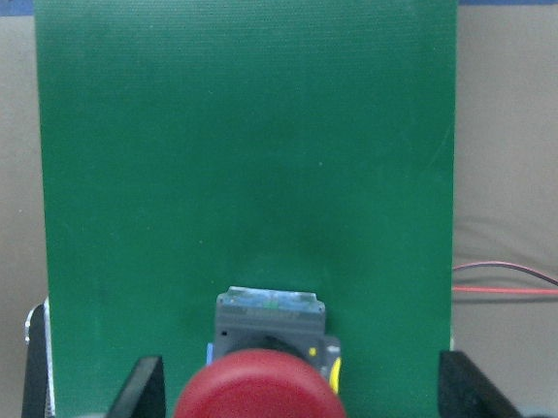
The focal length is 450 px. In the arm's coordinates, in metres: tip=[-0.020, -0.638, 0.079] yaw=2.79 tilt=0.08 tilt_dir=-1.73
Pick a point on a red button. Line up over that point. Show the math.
Red button: at (255, 390)
Going straight down, the gripper lands at: (298, 363)
Gap right in the picture ≈ -0.013 m
Gap up in the picture ≈ 0.002 m
Picture right, in the arm's axes = (cos(yaw), sin(yaw)) = (cos(2.79), sin(2.79)) = (-0.939, 0.344)
Picture up, in the arm's axes = (-sin(yaw), cos(yaw)) = (-0.344, -0.939)
Move = gap right × picture right + gap up × picture up = -0.013 × (-0.939, 0.344) + 0.002 × (-0.344, -0.939) = (0.012, -0.006) m
Goal = tip + move = (-0.020, -0.638) + (0.012, -0.006) = (-0.008, -0.644) m
Distance to move = √(0.012² + (-0.006)²) = 0.013 m
Lined up already (within 0.02 m)? 0.013 < 0.02, so yes
